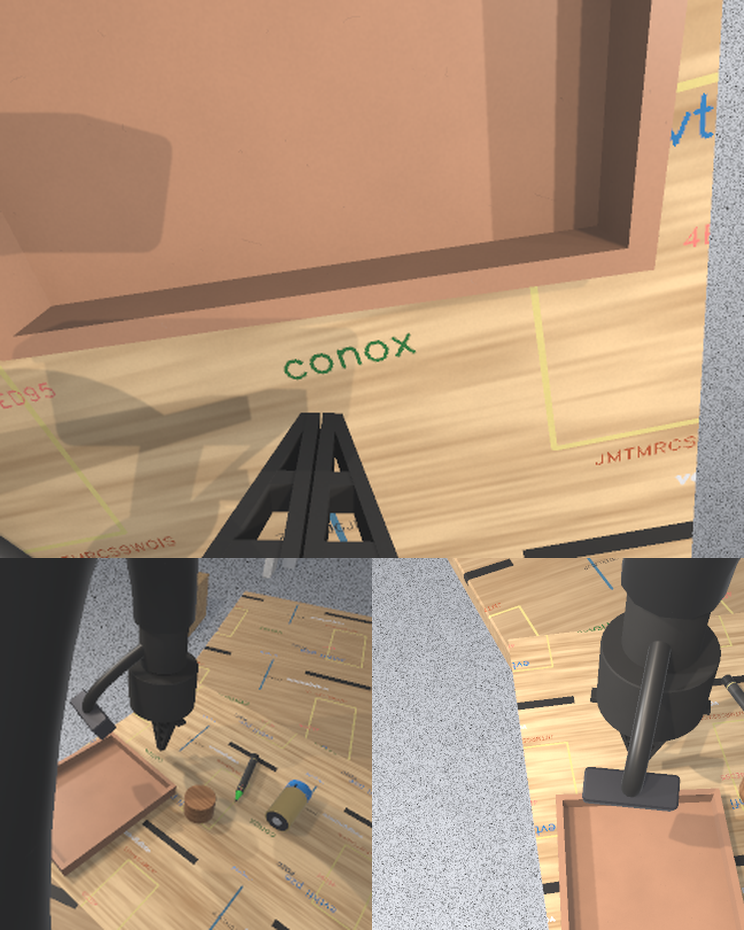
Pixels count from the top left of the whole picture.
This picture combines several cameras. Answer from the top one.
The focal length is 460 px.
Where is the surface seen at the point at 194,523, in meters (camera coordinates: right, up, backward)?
(-0.056, -0.078, -0.145)

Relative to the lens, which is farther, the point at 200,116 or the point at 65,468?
the point at 65,468

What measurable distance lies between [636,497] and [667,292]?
0.072 meters

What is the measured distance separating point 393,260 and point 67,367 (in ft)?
0.294

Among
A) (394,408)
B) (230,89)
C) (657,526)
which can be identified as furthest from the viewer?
(657,526)

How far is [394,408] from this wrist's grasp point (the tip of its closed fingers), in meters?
0.024

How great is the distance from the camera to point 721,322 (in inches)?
45.47

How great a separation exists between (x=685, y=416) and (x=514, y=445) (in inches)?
1.85

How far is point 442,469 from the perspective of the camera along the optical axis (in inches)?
5.33

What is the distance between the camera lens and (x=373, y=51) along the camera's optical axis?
0.084 meters

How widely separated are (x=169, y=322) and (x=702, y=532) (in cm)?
199.2

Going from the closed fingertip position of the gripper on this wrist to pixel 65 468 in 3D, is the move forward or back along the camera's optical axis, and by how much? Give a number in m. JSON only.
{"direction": "forward", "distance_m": 0.025}

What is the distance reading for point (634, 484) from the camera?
138 millimetres

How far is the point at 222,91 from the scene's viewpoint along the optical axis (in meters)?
0.087

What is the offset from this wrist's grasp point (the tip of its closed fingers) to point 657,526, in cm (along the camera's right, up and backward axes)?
(10.4, -4.5, -3.8)

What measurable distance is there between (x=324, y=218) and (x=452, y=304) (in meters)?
0.038

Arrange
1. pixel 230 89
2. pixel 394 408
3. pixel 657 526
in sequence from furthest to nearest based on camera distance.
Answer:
1. pixel 657 526
2. pixel 394 408
3. pixel 230 89

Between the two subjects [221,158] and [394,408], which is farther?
[394,408]

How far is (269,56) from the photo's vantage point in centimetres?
8.4

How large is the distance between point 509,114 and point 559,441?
9.3 cm

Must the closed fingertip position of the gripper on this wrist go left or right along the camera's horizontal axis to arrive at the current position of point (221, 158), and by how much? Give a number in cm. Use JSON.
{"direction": "left", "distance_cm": 1.9}

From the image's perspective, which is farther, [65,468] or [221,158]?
[65,468]

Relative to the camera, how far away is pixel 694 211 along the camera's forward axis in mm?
101

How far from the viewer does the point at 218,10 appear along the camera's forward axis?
8.1 cm

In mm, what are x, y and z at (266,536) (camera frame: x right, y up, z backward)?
(-34, -83, -148)

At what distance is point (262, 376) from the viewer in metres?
0.120

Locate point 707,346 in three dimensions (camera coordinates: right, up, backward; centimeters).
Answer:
(87.0, -17.6, -118.7)
